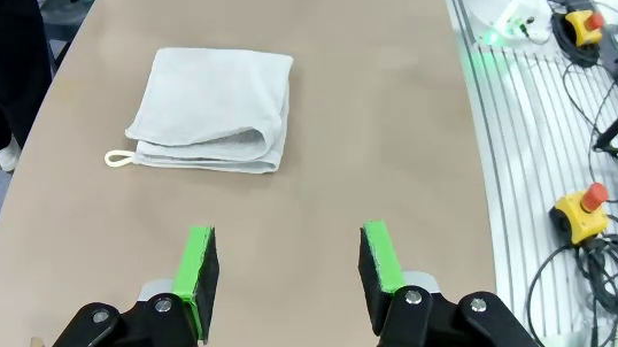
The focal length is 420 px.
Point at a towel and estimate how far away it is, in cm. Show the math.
Position in the image: (215, 110)
Edge pixels: (141, 104), (288, 114)
Apparent size = sqrt((288 - 141)^2 + (114 - 104)^2) = 147 px
Physical size: about 19.1 cm
Distance from the camera = focal length * physical size / apparent size = 420 * 19.1 / 147 = 54.6 cm
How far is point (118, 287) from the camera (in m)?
0.397
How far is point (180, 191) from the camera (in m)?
0.460
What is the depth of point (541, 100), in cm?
74.4
